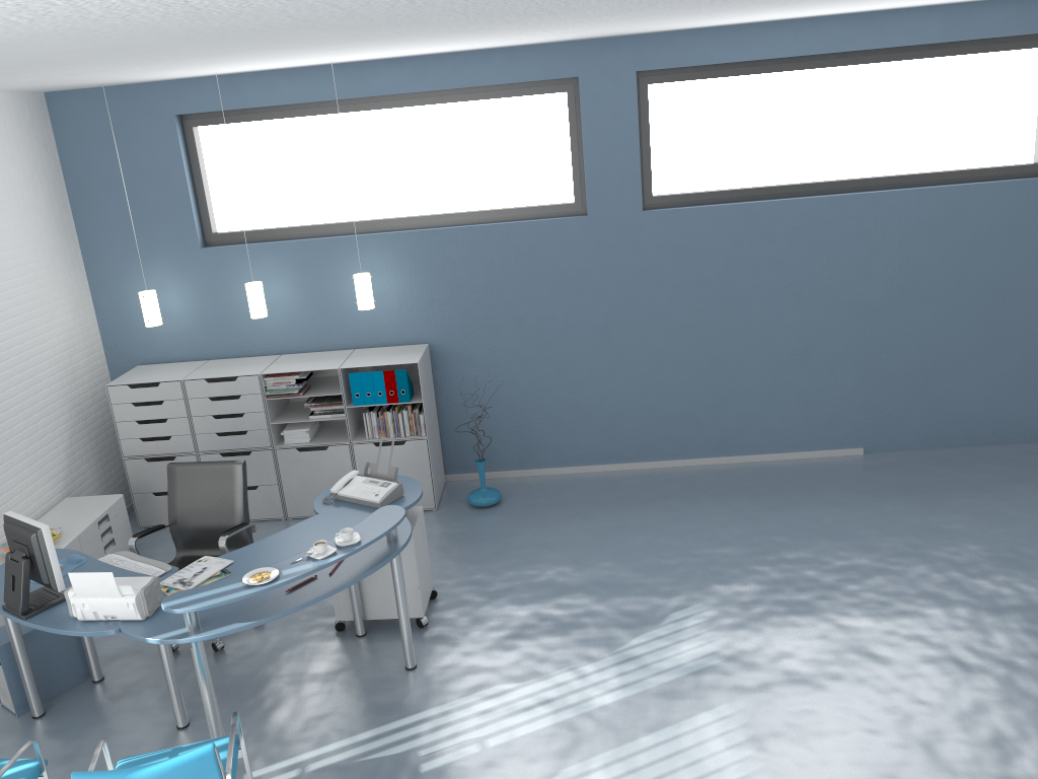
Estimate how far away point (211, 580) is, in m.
4.340
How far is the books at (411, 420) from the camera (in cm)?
660.5
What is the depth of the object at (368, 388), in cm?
652.8
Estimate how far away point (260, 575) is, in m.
3.990
